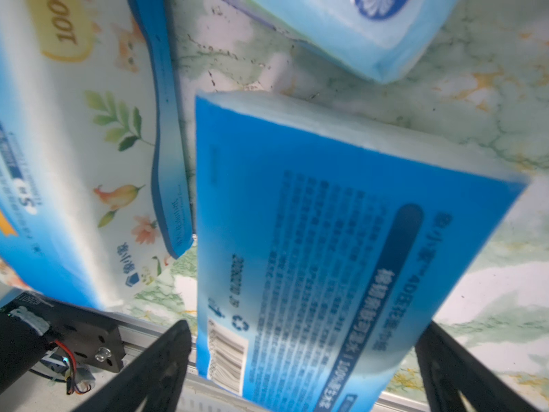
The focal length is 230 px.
Prompt: What is the true 3D distance from the blue tissue pack @ (329, 231) to pixel (267, 214)? (Unit: m) Roughly is fine.
Response: 0.02

Prompt: What is the true 3D distance from pixel (144, 302) to pixel (442, 76)? (Unit: m) Roughly is fine.
Response: 0.26

Prompt: What is the true 3D distance from pixel (547, 243) to pixel (388, 332)? (Unit: m) Roughly is fine.
Response: 0.12

